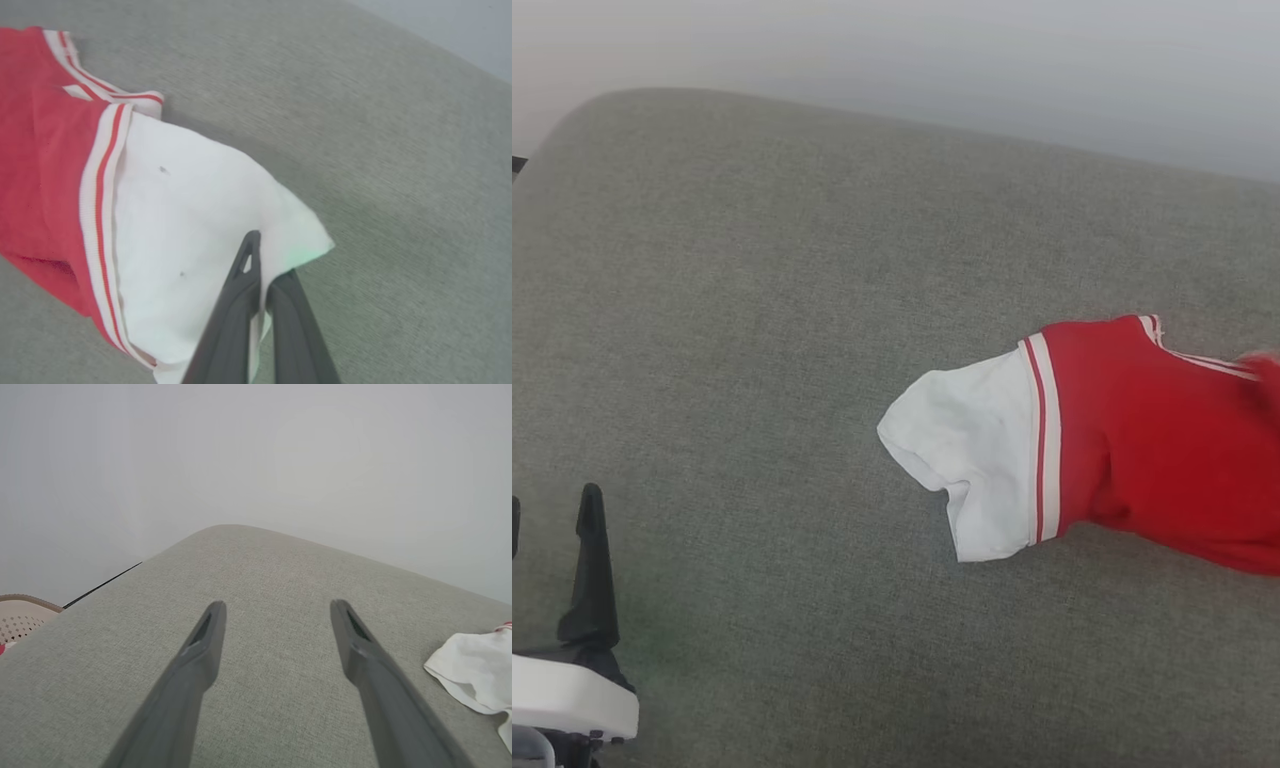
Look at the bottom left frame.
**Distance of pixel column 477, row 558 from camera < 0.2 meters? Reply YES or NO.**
NO

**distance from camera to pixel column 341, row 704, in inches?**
8.3 inches

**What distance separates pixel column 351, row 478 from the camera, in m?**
0.536 meters

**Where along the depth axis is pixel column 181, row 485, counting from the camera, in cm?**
72.5 centimeters

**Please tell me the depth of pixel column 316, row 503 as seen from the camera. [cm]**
58.8 centimeters

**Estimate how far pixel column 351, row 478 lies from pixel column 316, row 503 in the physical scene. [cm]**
9.1 centimeters

